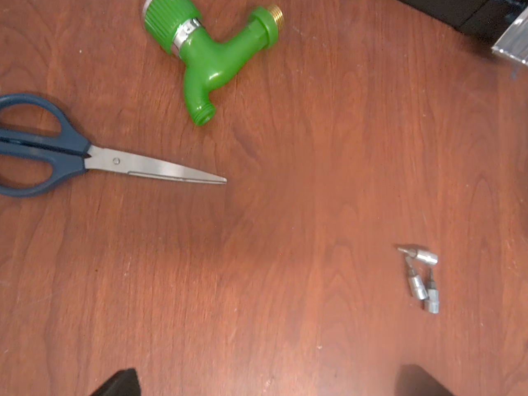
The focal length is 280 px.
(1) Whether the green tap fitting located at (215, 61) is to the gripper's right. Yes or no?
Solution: no
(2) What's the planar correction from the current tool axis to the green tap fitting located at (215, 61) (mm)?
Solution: left 41 mm and up 93 mm
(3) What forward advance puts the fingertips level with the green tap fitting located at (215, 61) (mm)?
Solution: 167 mm
